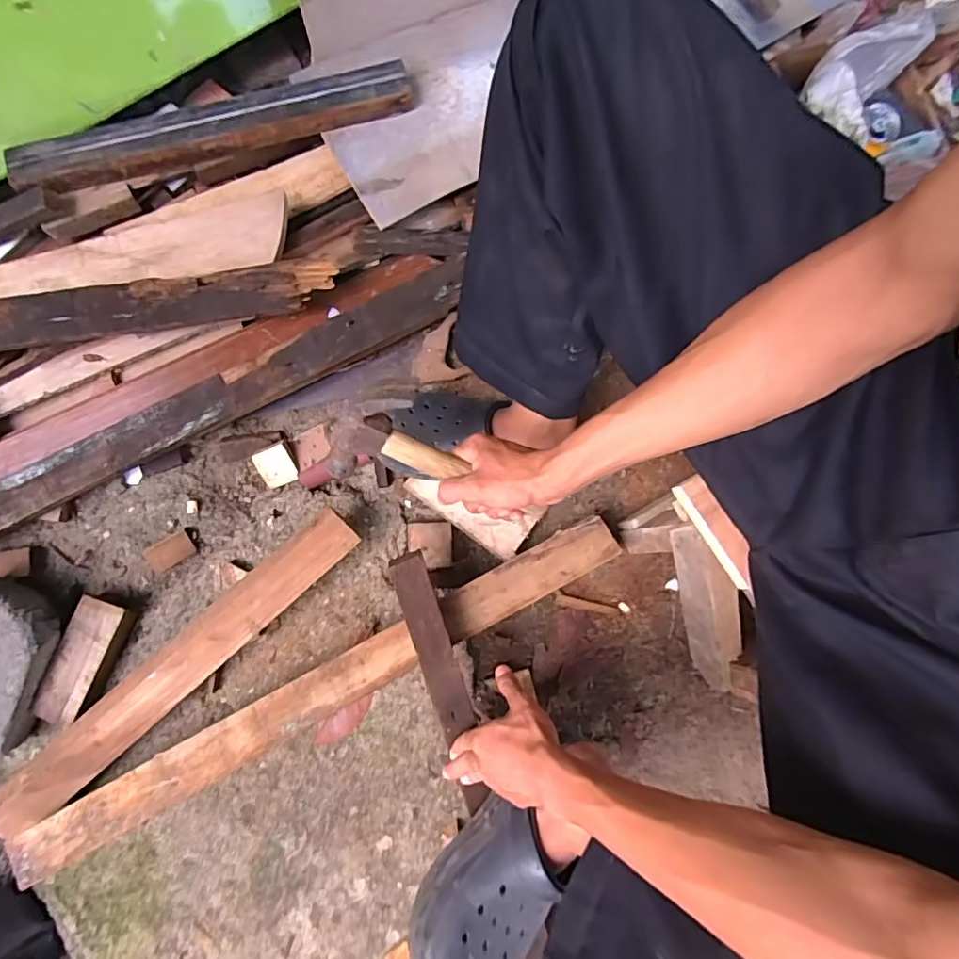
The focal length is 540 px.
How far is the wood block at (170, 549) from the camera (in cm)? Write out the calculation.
Edge pixels: (148, 565), (191, 538)
Real size ~ 7.1 cm
Apparent size = sqrt((191 - 148)**2 + (565 - 538)**2) = 51 px
Distance from the camera = focal length * real size / apparent size = 540 * 7.1 / 51 = 75.2 cm
